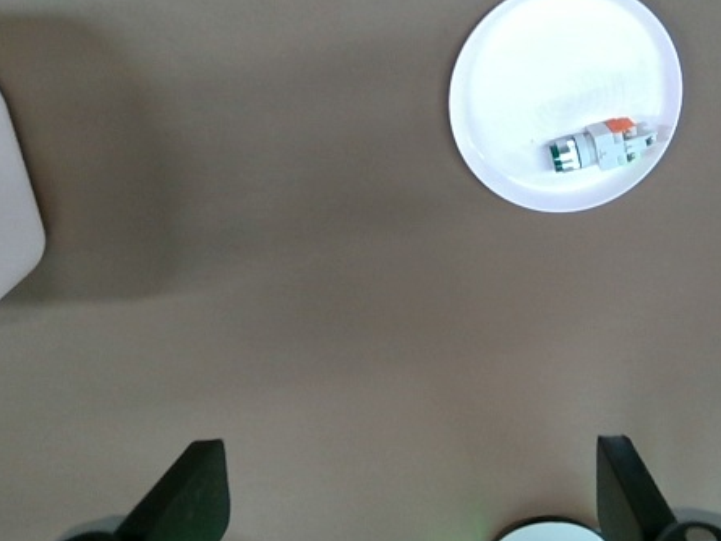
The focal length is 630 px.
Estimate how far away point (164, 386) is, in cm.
61.7
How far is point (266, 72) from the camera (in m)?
0.503
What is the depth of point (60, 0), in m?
0.480
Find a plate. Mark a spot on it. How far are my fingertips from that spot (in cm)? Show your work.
Where the fingertips would meet: pixel (412, 449), depth ≈ 16.4 cm
Plate: pixel (571, 55), depth ≈ 49.7 cm
Forward = object depth − fingertip depth = 49.7 − 16.4 = 33.3 cm
Right of the fingertips ≈ 10.4 cm
Down from the fingertips ≈ -19.1 cm
Distance = √(forward² + right² + down²) = √(33.3² + 10.4² + (-19.1)²) = 39.8 cm
